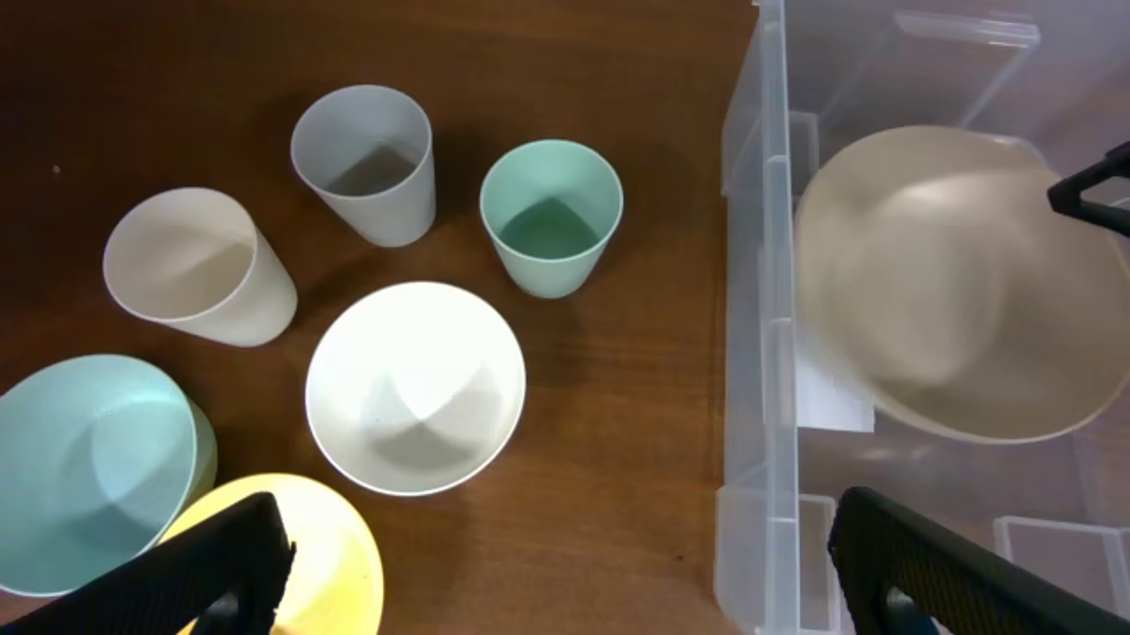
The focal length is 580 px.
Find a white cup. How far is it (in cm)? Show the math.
Position in the image: (362, 131)
Edges: (331, 207), (424, 113)
Span in pixels = sqrt((424 - 331)^2 + (207 - 113)^2) = 132 px
Actual span: about 7.7 cm
Distance from the camera = focal length * actual span / span in pixels = 580 * 7.7 / 132 = 33.8 cm
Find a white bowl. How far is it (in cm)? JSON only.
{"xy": [417, 367], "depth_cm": 36.2}
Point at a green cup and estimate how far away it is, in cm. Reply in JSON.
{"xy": [551, 201], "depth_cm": 37.6}
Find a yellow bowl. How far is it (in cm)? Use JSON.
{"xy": [331, 605], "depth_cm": 31.8}
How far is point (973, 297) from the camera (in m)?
0.37
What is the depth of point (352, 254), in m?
0.39
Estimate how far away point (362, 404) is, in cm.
34.7
